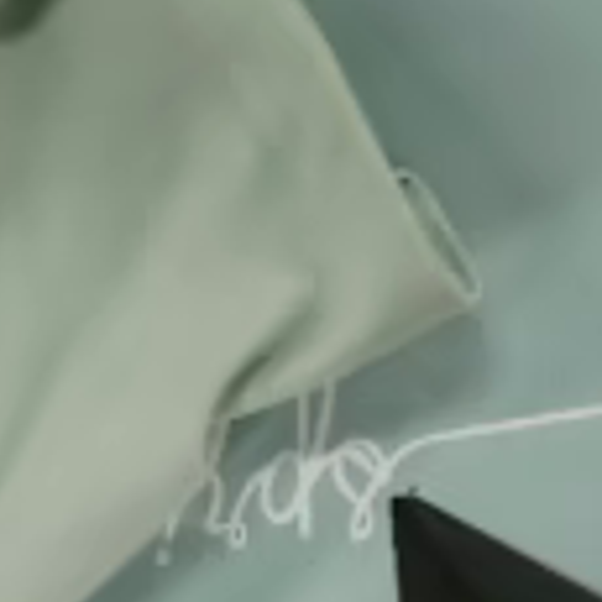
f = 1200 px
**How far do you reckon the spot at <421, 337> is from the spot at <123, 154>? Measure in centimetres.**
7.6 cm

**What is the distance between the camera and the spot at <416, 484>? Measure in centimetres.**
26.1 cm

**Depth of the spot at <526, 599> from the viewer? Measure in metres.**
0.156 m

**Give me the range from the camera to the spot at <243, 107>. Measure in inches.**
9.8 in

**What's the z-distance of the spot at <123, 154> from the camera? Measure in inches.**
10.3 in

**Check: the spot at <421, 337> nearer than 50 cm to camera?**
Yes

